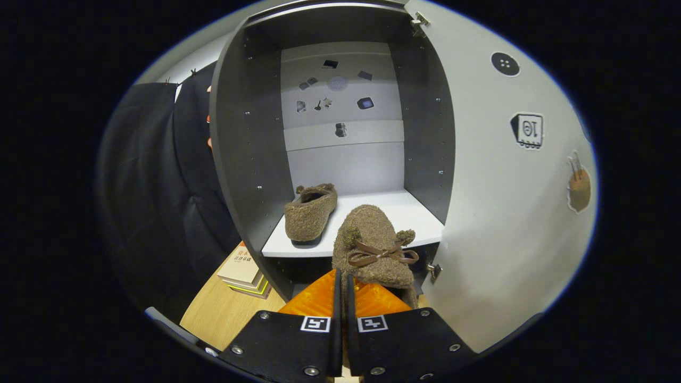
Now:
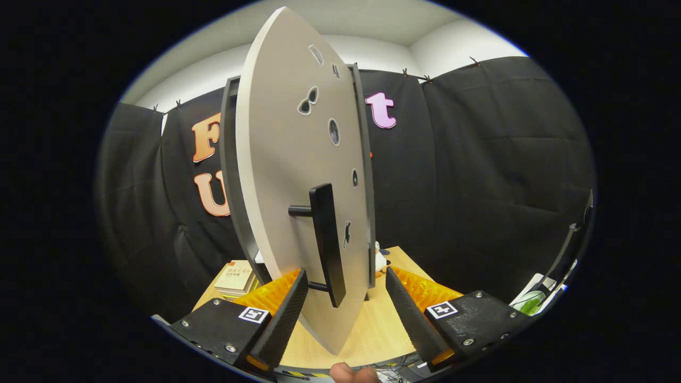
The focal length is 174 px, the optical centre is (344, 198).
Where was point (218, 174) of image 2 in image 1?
hidden
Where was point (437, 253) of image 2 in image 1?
hidden
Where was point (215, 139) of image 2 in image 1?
hidden
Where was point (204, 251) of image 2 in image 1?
[218, 225]
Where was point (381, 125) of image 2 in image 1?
hidden
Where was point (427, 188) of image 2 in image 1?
hidden
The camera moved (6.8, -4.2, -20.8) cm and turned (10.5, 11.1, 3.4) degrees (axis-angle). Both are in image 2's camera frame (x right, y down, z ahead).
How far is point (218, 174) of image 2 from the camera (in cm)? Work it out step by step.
Same point in image 1: hidden, so can't triangulate
Depth ≈ 74.2 cm
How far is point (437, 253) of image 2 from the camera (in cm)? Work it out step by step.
Same point in image 1: hidden, so can't triangulate
Depth ≈ 108.3 cm
